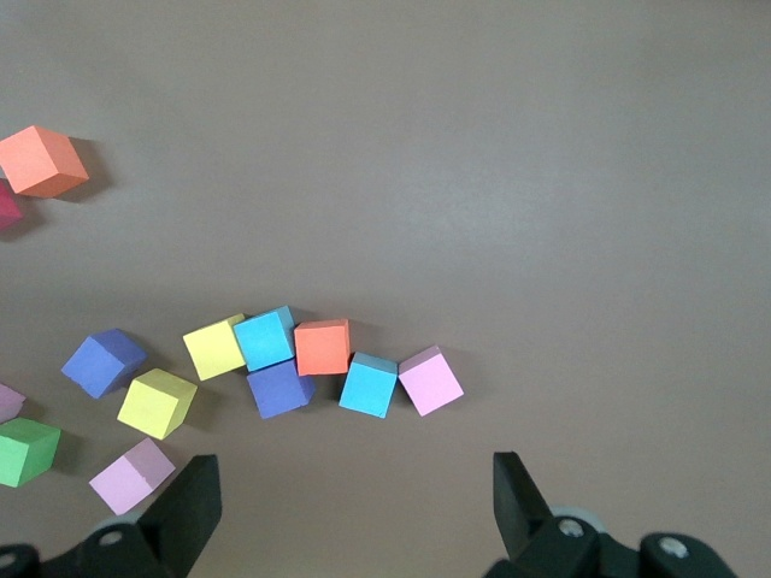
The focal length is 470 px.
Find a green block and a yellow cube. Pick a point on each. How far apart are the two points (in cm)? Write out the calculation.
Green block: at (28, 442), depth ≈ 58.3 cm
Yellow cube: at (159, 397), depth ≈ 57.7 cm
Gap across the image ≈ 18.0 cm
Depth gap = 58.3 - 57.7 = 0.6 cm
Total distance = √(gap across the image² + depth gap²) = √(18.0² + 0.6²) = 18.0 cm
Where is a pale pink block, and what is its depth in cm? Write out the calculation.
Position in the image: (140, 470)
Edge pixels: (119, 459), (147, 495)
Apparent size = √((147 - 119)² + (495 - 459)²) = 46 px
Real size ≈ 5.8 cm
Depth = focal length · real size / apparent size = 470 · 5.8 / 46 = 59.3 cm
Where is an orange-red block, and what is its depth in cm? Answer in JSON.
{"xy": [41, 163], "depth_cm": 55.2}
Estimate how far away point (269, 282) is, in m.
0.624
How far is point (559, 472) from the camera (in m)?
0.640
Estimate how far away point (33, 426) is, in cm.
61.9
